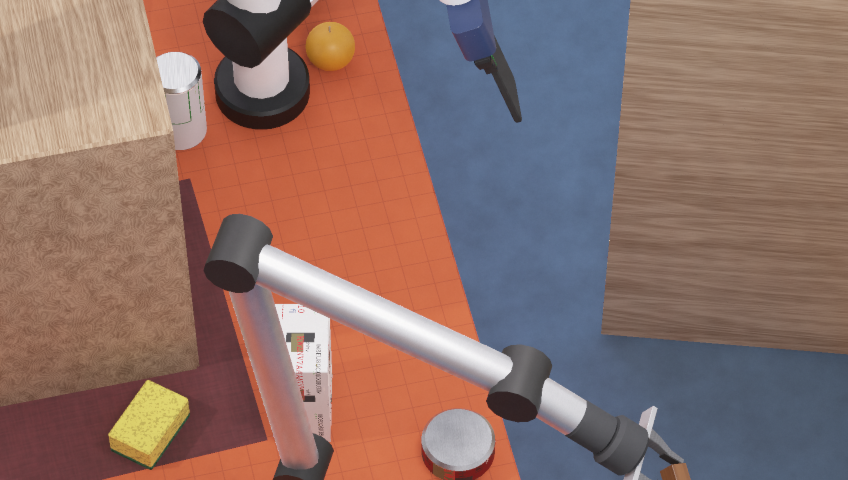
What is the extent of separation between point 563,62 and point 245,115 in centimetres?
111.7

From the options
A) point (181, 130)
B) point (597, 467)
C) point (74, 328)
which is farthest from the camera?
point (597, 467)

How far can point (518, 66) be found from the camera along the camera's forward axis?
4708mm

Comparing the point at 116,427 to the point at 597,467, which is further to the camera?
the point at 597,467

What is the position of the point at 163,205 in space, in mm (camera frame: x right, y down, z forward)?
(-284, -38, 3239)

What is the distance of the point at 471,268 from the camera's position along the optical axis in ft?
14.70

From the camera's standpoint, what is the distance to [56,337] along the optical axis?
3.39 metres

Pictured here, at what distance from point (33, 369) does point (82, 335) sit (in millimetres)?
79

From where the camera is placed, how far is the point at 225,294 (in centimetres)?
357.4

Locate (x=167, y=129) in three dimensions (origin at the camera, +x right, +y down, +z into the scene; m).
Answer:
(-0.271, -0.117, 3.144)

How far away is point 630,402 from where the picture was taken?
14.245ft

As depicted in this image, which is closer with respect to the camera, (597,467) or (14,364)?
(14,364)

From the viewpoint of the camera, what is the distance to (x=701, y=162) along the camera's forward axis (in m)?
4.05

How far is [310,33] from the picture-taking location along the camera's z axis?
374.9 cm

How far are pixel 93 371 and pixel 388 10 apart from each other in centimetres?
144.7

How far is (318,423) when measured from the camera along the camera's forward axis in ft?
11.22

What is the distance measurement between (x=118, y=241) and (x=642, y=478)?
656 millimetres

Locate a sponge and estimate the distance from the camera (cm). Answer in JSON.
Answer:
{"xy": [149, 424], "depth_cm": 342.3}
